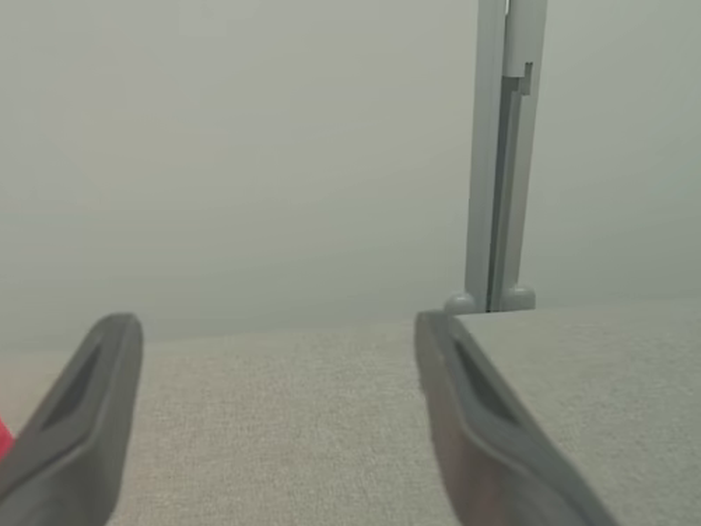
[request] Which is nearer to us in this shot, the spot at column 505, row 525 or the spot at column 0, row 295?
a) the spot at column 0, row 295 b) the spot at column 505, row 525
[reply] b)
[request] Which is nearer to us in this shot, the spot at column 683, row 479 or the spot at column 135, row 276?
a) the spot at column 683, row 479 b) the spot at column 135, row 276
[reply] a)
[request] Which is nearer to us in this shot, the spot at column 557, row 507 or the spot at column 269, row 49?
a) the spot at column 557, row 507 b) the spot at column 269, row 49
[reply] a)
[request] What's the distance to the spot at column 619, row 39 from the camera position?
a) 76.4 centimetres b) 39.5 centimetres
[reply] a)
